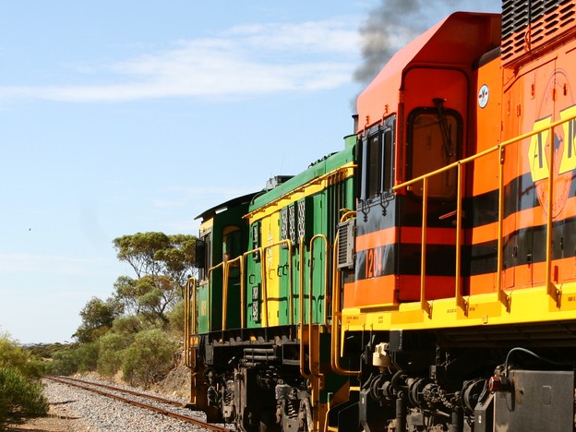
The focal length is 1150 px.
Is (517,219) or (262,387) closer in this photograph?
(517,219)

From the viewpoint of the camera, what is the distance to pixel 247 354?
1829cm

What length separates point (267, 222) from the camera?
19069 mm

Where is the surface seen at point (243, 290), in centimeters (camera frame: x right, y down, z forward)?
(-72, 121, 1881)

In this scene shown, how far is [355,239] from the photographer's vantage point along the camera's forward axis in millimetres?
12269

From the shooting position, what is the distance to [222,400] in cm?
2072

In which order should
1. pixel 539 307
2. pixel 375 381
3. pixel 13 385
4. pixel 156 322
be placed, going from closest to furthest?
pixel 539 307 < pixel 375 381 < pixel 13 385 < pixel 156 322

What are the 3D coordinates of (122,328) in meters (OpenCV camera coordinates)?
(-10.52, 7.16, 74.59)

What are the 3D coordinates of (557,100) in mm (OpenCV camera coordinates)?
(2163, -933, 9151)

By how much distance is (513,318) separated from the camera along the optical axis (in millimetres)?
8223

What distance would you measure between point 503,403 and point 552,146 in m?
2.02

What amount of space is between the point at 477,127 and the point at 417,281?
156 centimetres

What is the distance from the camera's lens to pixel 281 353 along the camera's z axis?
16160mm

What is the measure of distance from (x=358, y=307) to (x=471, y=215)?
1.92 meters

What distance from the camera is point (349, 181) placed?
1374 centimetres

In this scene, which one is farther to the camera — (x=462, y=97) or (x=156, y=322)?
(x=156, y=322)

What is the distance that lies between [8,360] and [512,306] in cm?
3669

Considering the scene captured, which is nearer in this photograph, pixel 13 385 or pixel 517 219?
pixel 517 219

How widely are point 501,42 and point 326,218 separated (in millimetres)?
4964

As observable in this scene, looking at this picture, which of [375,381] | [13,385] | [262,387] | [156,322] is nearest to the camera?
[375,381]

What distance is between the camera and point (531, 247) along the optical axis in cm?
917

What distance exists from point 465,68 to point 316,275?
4.39 m

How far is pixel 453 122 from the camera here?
437 inches
